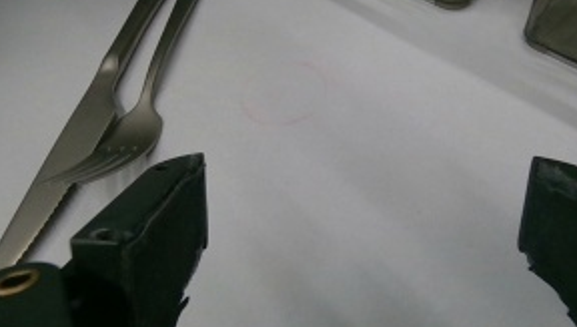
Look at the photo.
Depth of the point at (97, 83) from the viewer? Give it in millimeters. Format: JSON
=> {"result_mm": 212}
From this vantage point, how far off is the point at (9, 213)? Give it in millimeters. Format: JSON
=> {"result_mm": 179}
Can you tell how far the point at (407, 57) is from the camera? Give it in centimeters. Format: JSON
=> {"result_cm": 19.0}
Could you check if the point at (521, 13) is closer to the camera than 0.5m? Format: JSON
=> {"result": true}
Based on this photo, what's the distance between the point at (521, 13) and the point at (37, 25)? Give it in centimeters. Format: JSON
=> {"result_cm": 26.6}
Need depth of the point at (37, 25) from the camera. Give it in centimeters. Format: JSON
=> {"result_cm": 26.1}
